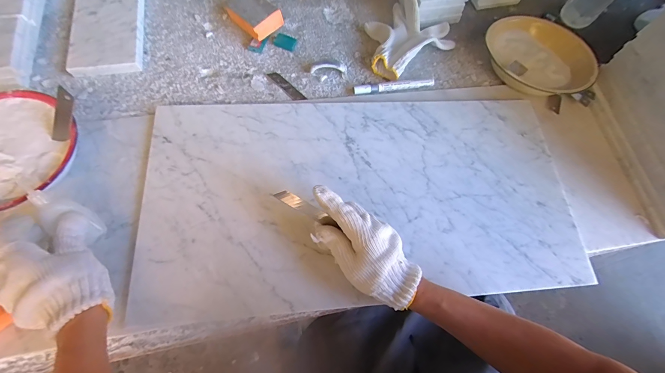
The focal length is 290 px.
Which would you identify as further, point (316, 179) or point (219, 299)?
point (316, 179)

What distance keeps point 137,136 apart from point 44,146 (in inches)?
4.20

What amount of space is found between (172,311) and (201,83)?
359 millimetres

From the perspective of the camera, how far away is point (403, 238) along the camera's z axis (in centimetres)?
40.2

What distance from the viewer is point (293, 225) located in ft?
1.272

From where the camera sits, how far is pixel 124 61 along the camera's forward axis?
18.97 inches

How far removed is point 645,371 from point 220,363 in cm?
171.1

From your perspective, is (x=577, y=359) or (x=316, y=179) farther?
(x=316, y=179)

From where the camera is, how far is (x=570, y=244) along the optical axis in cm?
41.7

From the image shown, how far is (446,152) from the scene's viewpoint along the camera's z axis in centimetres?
46.0

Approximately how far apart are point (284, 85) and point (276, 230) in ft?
0.860

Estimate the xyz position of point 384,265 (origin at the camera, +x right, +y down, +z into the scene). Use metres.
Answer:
(0.058, 0.088, 0.325)

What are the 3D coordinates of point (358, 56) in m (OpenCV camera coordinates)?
(0.050, -0.244, 0.550)

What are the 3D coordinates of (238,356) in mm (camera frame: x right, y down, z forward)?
(-342, 617, 1063)

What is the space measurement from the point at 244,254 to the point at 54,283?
18.3 cm

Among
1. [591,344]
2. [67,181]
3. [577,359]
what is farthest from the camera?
[591,344]

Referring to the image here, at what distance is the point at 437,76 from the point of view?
1.801 feet

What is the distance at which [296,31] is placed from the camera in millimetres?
566

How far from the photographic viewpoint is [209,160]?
16.58 inches

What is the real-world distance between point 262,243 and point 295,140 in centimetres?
16.2

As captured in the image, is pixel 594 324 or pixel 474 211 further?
pixel 594 324

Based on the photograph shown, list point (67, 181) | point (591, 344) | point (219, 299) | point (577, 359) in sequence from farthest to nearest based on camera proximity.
1. point (591, 344)
2. point (67, 181)
3. point (219, 299)
4. point (577, 359)

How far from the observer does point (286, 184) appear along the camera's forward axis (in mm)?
413
